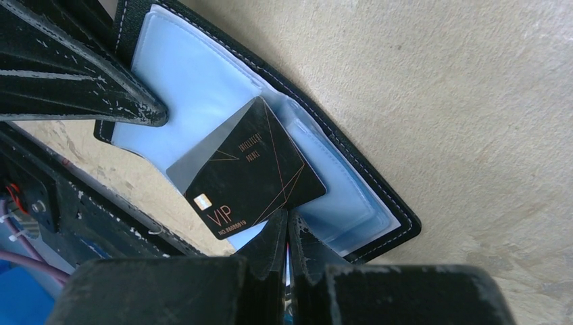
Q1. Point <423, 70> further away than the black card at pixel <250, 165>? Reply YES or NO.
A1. NO

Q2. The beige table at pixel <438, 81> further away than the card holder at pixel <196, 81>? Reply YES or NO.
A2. NO

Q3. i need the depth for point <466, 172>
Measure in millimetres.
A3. About 112 mm

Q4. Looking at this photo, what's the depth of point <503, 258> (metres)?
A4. About 0.117 m

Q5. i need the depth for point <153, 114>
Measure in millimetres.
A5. About 141 mm

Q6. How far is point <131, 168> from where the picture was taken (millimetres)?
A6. About 221 mm

